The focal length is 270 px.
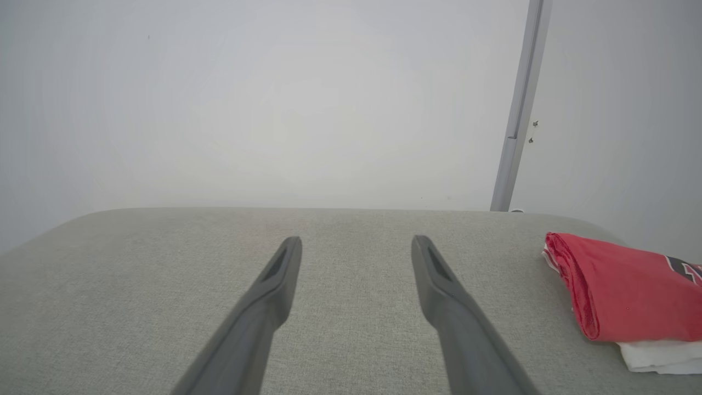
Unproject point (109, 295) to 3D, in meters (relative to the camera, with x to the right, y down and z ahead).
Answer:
(-0.292, 0.121, 0.318)

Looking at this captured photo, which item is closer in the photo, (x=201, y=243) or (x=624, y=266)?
(x=624, y=266)

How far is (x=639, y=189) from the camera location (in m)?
0.656

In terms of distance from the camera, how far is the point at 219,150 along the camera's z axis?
26.88 inches

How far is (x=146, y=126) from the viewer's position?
0.666m

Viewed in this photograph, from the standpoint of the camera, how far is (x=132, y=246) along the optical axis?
41.9cm

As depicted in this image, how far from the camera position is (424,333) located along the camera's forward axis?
0.820ft

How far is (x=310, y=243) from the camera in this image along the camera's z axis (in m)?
0.385

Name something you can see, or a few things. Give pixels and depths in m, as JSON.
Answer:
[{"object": "garment", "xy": [625, 295], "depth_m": 0.237}]

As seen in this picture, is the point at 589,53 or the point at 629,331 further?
the point at 589,53

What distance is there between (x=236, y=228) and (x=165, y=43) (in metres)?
0.464

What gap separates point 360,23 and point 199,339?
0.589 metres

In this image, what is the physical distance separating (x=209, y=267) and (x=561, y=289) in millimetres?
423

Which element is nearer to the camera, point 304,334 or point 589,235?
point 304,334

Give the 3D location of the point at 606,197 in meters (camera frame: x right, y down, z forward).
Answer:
(0.660, 0.002, 0.674)

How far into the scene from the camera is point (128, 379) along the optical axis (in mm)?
231

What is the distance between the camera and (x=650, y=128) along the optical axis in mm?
589

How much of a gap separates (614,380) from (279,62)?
686 millimetres
